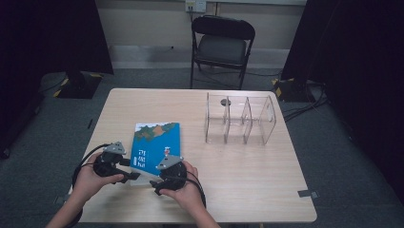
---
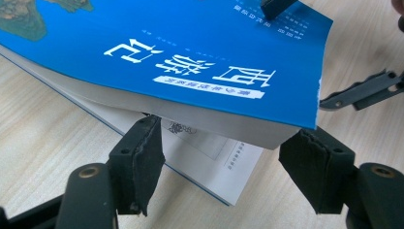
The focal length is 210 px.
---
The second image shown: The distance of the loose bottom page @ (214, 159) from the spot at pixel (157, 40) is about 0.091 meters.
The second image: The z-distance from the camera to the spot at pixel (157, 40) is 0.127 meters.
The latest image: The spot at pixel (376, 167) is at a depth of 0.063 meters.
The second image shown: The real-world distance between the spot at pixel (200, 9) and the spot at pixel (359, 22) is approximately 0.183 meters.
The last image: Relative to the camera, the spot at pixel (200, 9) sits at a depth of 0.164 meters.
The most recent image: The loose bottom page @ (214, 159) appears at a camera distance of 0.155 meters.
